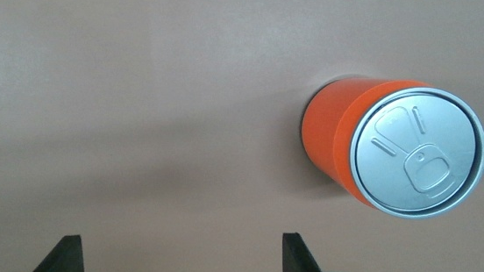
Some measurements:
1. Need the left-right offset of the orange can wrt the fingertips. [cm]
right 25.2
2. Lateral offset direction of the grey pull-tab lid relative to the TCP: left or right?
right
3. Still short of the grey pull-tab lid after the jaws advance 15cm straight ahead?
yes
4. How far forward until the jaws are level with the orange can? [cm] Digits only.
25.0
